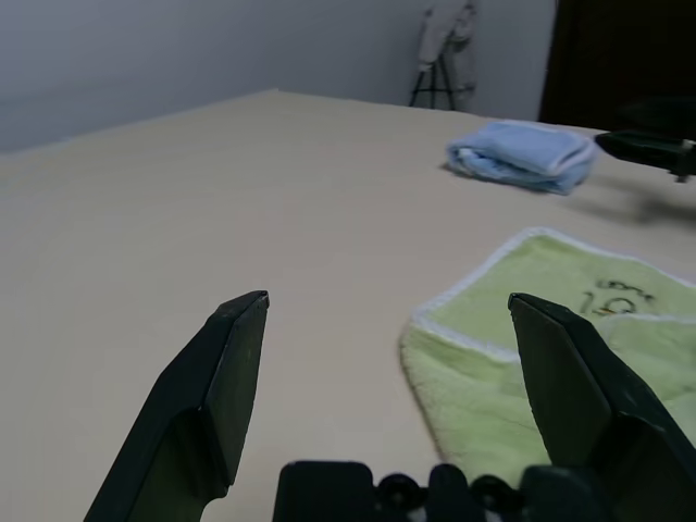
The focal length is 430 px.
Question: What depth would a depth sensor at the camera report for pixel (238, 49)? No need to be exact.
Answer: 128cm

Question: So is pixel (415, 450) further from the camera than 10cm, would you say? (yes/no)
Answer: Yes

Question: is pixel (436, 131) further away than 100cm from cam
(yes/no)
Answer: No

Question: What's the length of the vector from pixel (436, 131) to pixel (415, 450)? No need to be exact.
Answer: 63cm

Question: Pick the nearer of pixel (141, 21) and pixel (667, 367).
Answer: Pixel (667, 367)

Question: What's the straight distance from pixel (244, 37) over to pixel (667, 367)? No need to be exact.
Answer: 137cm

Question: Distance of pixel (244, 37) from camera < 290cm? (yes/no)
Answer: Yes

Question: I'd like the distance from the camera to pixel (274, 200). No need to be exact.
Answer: 53cm

